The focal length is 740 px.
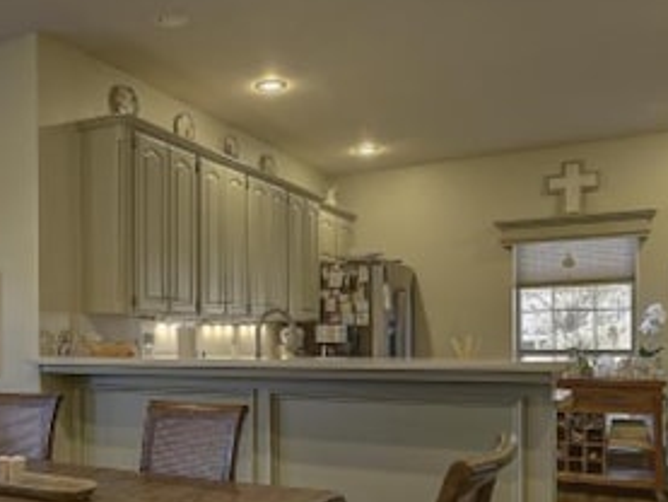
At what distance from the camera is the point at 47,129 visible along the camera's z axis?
3.67 metres

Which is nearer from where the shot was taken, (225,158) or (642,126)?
(225,158)

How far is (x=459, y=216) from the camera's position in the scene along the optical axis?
22.8 ft

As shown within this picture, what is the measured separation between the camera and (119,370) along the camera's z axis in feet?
11.3

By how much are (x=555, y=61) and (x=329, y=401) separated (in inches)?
101

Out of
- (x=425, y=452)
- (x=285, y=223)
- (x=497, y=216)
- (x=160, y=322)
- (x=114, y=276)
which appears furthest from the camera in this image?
(x=497, y=216)

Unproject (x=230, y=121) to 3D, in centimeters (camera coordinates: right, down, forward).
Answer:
(-78, -92, 548)

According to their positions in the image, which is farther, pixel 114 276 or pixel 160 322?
pixel 160 322

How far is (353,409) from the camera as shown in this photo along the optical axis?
3151 mm

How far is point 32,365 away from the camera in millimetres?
3507

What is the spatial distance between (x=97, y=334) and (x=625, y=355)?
4.48m

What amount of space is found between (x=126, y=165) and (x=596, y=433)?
401cm

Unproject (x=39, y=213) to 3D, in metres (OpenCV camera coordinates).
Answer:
(-1.48, -0.20, 3.58)

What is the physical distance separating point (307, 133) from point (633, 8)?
98.3 inches

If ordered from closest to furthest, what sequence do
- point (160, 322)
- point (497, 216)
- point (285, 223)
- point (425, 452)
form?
point (425, 452)
point (160, 322)
point (285, 223)
point (497, 216)

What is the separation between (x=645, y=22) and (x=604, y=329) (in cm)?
308

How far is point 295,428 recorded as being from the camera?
3235mm

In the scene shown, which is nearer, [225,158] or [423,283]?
[225,158]

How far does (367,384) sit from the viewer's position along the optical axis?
123 inches

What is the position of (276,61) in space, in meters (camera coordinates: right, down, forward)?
(-0.36, -1.05, 4.36)

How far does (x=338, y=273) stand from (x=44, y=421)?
406 cm

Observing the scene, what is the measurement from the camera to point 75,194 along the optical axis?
388 cm

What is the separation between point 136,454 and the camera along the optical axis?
348 cm
